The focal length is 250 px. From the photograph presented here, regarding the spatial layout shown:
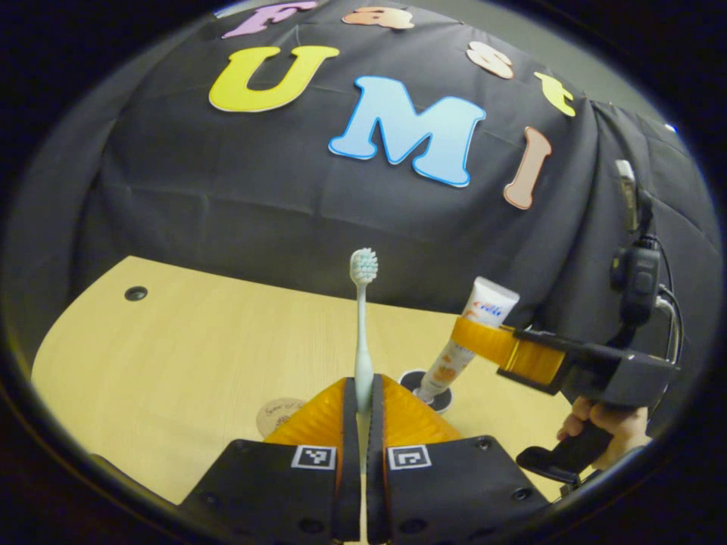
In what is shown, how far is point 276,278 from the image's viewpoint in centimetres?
71.0

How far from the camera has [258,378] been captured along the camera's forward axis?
336mm

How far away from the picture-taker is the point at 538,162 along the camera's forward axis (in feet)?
2.022

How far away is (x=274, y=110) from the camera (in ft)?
1.614

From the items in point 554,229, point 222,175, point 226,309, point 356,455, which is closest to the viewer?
point 356,455

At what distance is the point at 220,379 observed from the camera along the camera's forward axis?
0.981ft

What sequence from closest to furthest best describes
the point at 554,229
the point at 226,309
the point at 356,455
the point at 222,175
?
1. the point at 356,455
2. the point at 226,309
3. the point at 222,175
4. the point at 554,229

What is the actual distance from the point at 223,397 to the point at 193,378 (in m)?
0.064

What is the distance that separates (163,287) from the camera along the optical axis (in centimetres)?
44.0

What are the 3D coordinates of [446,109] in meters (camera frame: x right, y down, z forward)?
(0.246, -0.557, 0.538)

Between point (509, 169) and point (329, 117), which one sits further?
point (509, 169)

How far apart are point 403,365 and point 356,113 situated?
728 mm

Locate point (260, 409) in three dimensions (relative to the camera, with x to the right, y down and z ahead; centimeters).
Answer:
(-15.0, 22.4, 27.7)

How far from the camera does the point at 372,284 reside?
2.485 ft

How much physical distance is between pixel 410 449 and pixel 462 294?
84.3 cm

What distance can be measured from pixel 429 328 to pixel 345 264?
12.71 inches

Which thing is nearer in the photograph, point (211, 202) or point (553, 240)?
point (211, 202)

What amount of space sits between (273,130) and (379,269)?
0.564 meters

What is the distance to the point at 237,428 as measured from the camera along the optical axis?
0.747 ft

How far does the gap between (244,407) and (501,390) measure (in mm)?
539

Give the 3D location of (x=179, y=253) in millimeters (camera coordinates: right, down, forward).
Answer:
(-597, -73, 624)

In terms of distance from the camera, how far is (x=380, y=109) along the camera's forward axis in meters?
0.531

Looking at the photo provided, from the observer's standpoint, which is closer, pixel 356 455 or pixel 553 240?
pixel 356 455
